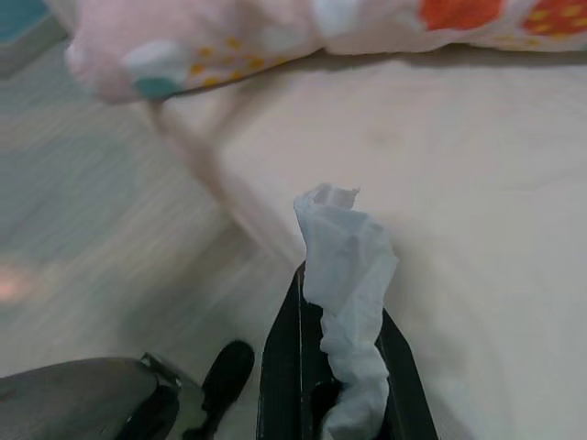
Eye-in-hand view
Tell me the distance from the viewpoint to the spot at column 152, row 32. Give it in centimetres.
32.3

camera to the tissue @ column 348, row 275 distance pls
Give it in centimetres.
7.3

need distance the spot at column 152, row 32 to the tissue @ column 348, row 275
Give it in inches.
13.0

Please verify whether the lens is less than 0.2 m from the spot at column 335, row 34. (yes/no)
no

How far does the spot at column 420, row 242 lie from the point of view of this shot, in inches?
11.4

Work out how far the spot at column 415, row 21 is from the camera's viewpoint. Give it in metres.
0.284

